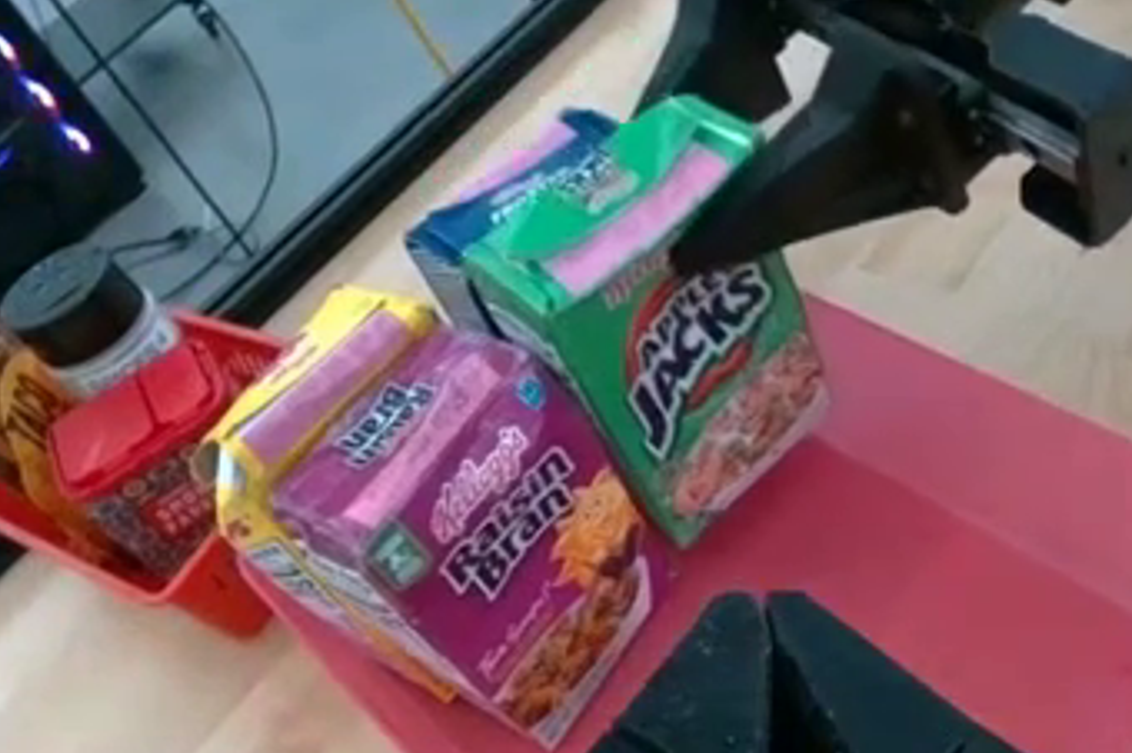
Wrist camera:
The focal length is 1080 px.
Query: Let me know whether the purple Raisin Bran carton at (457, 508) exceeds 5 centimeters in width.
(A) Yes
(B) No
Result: (A)
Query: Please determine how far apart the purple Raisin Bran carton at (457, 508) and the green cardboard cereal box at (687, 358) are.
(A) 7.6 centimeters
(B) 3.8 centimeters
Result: (A)
